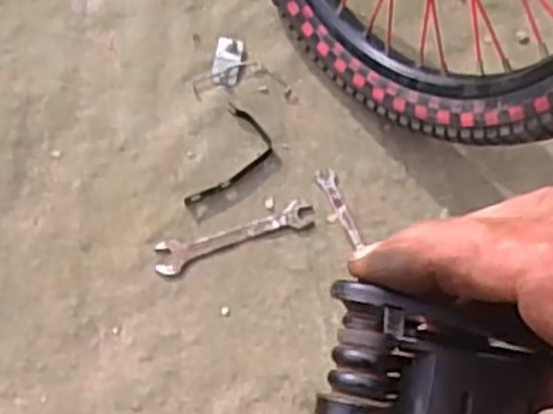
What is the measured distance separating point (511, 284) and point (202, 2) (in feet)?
2.44

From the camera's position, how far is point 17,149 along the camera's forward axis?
2.624 ft

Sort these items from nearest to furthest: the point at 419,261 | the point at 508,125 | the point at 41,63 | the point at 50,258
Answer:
the point at 419,261, the point at 508,125, the point at 50,258, the point at 41,63

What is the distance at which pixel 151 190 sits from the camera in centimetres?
78.6

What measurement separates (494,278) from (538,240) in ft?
0.04

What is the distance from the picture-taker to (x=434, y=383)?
7.92 inches

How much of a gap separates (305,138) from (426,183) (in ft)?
0.40

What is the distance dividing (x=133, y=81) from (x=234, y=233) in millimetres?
188

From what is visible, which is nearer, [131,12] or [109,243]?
[109,243]

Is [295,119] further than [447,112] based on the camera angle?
Yes

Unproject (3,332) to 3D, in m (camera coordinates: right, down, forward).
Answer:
(-0.239, 0.110, 0.728)

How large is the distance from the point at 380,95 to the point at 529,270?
62.0cm

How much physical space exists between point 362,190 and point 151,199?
19.7 cm

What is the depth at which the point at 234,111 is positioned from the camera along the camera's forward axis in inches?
32.44

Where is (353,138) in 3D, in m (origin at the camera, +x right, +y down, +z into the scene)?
(0.074, -0.066, 0.819)

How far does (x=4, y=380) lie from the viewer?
710 mm

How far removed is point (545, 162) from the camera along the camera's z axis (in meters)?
0.81

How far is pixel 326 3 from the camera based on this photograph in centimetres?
81.0

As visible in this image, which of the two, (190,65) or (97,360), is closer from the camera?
(97,360)

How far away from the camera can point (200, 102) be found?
0.82 metres

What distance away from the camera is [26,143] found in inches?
31.62

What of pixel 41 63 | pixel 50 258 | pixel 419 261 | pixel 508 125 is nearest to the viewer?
pixel 419 261

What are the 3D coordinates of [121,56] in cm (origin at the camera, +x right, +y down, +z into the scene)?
(-15.5, -15.0, 84.2)
